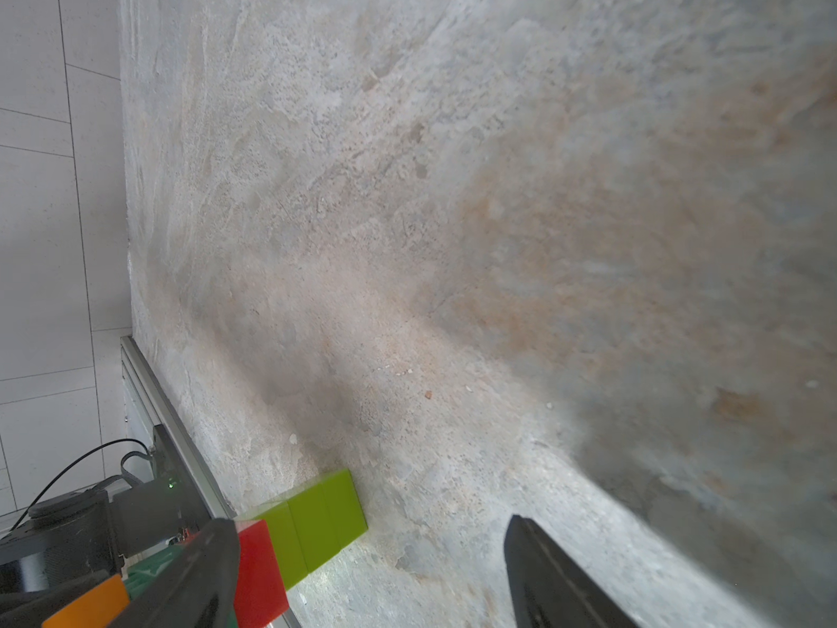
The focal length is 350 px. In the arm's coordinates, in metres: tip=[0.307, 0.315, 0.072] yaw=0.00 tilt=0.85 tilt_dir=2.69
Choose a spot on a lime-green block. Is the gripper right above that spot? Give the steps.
Lime-green block: at (340, 490)
Spot straight below the gripper: (479, 458)
Gap right in the image ≈ -0.075 m
Gap up in the image ≈ -0.040 m
Image right, in the arm's axes = (cos(yaw), sin(yaw)) = (cos(0.00), sin(0.00)) = (1.000, 0.000)
Image up, in the arm's axes = (-sin(yaw), cos(yaw)) = (0.000, 1.000)
Move = gap right * image right + gap up * image up = -0.075 * (1.000, 0.000) + (-0.040) * (0.000, 1.000) = (-0.075, -0.040) m
Target = tip + move = (0.307, 0.315) + (-0.075, -0.040) = (0.232, 0.275) m
Length of the move = sqrt((-0.075)^2 + (-0.040)^2) = 0.085 m
Lined up (within 0.02 m)? 0.085 >= 0.02, so no
